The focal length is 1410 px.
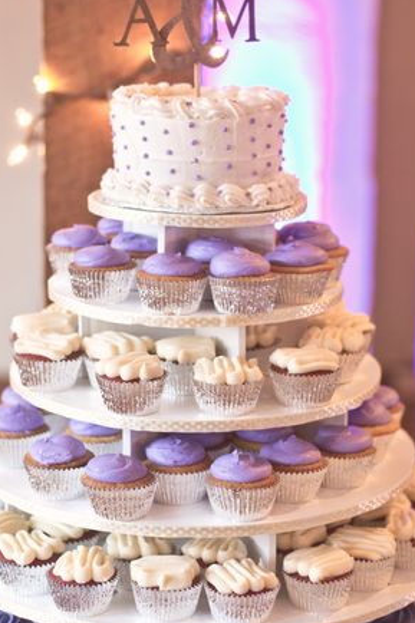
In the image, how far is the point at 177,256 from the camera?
273 centimetres

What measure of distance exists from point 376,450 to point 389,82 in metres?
3.09

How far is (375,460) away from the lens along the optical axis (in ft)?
9.81

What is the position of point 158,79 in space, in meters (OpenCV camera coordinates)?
(-0.13, -0.61, 3.71)

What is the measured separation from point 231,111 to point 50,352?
23.2 inches

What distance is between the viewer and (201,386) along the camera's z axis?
8.68ft

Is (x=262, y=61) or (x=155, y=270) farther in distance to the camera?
(x=262, y=61)

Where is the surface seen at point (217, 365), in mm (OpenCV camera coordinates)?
(19, 101, 2648)

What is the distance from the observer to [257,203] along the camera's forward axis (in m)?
2.78

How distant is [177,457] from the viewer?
2697 mm

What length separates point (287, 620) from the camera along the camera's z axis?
2.67 metres

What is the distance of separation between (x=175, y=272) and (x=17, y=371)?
43 centimetres

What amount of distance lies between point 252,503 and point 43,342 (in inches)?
20.6

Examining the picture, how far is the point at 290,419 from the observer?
2705 millimetres

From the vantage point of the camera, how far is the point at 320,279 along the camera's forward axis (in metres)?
2.83

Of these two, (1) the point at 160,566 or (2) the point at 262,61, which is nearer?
(1) the point at 160,566

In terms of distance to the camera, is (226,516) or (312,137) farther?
(312,137)

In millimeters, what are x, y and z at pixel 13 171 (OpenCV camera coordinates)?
(-838, -605, 6091)

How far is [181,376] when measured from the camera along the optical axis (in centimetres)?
277

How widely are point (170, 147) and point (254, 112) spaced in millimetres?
180

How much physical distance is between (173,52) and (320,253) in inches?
42.1
